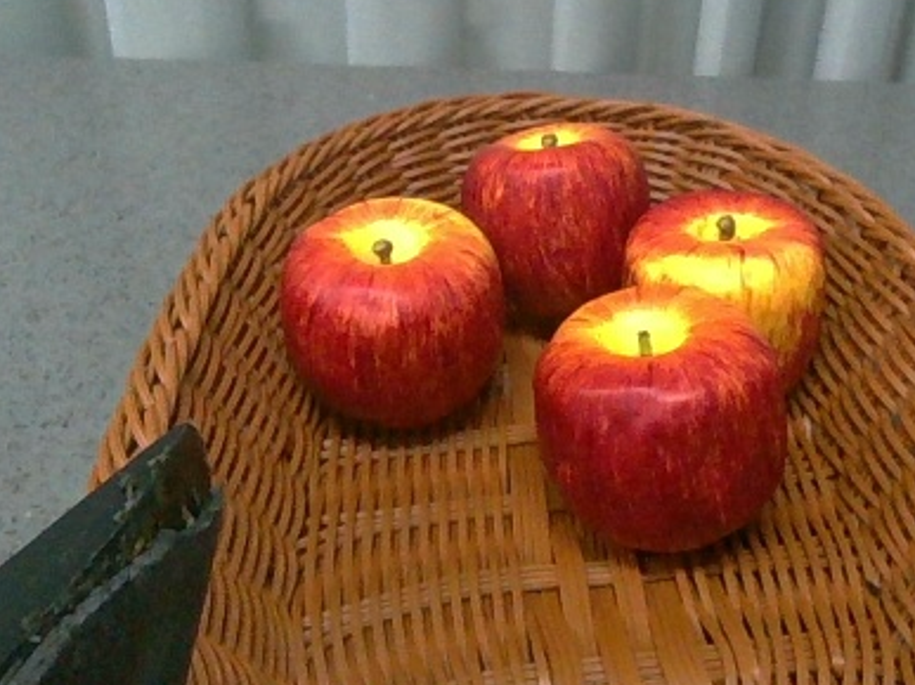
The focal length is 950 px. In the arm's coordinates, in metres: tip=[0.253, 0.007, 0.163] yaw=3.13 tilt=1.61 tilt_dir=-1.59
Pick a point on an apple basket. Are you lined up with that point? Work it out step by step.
Apple basket: at (422, 627)
Spot straight below the gripper: below the picture
Offset right in the picture ≈ -0.027 m
Offset up in the picture ≈ 0.093 m
Picture right, in the arm's axes = (cos(yaw), sin(yaw)) = (cos(3.13), sin(3.13)) = (-1.000, 0.012)
Picture up, in the arm's axes = (-sin(yaw), cos(yaw)) = (-0.012, -1.000)
Move = offset right × picture right + offset up × picture up = -0.027 × (-1.000, 0.012) + 0.093 × (-0.012, -1.000) = (0.026, -0.093) m
Target = tip + move = (0.253, 0.007) + (0.026, -0.093) = (0.279, -0.086) m
Length of the move = √(0.026² + (-0.093)²) = 0.097 m
Lined up (within 0.02 m)? 0.097 ≥ 0.02, so no
